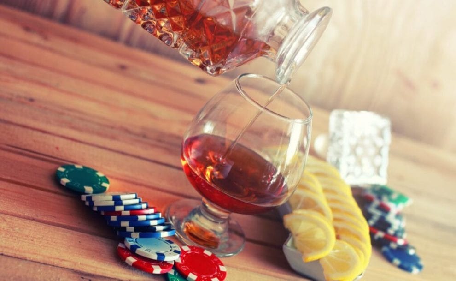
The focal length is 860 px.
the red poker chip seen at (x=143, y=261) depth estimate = 0.567 meters
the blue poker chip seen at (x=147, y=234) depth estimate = 0.573 meters
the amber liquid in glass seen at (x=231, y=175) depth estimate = 0.604 meters
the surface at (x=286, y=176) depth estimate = 0.613 meters
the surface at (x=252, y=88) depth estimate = 0.632 meters
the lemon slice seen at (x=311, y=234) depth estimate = 0.631 meters
